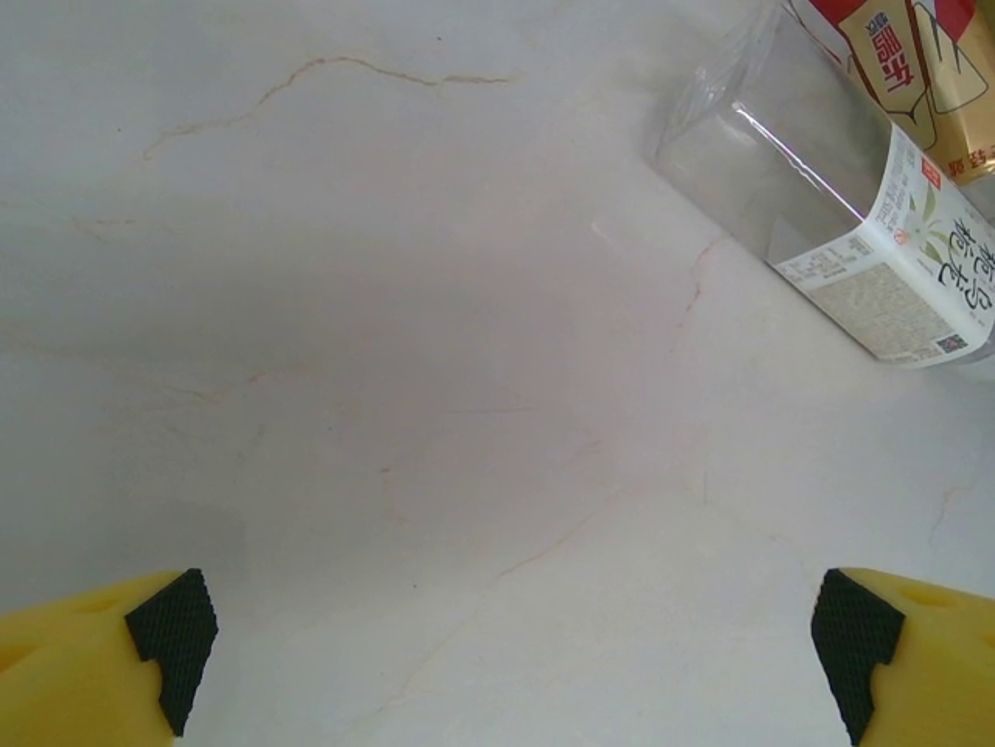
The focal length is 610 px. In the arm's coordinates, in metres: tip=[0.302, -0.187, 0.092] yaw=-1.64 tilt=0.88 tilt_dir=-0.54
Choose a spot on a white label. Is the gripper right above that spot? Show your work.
White label: at (907, 280)
Spot straight below the gripper: (369, 588)
Error right in the image ≈ 0.191 m
Error up in the image ≈ 0.107 m
Image right, in the arm's axes = (cos(yaw), sin(yaw)) = (cos(-1.64), sin(-1.64)) = (-0.069, -0.998)
Image up, in the arm's axes = (-sin(yaw), cos(yaw)) = (0.998, -0.069)
Move = error right × image right + error up × image up = 0.191 × (-0.069, -0.998) + 0.107 × (0.998, -0.069) = (0.094, -0.198) m
New position = tip + move = (0.302, -0.187) + (0.094, -0.198) = (0.396, -0.385) m
Length of the move = √(0.094² + (-0.198)²) = 0.219 m
Lined up (within 0.02 m)? 0.219 ≥ 0.02, so no
